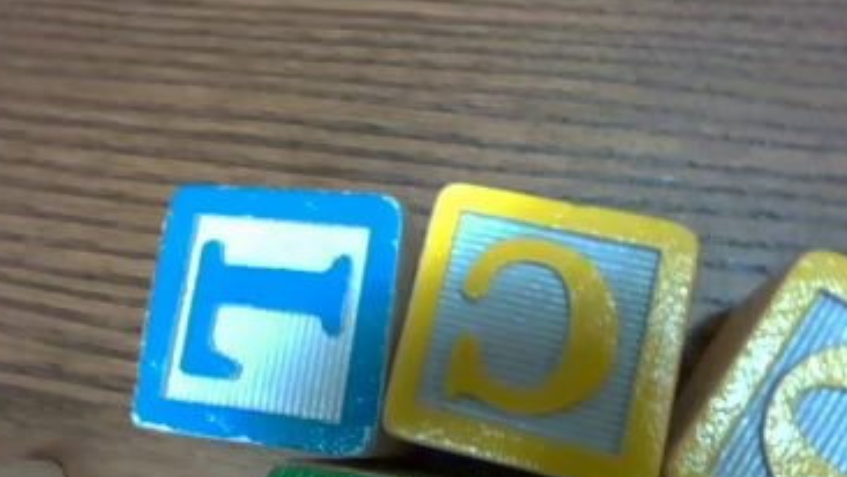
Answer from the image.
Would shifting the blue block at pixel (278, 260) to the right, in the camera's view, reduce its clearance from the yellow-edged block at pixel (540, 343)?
Yes
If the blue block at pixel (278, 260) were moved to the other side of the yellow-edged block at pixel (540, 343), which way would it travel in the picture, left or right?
Right
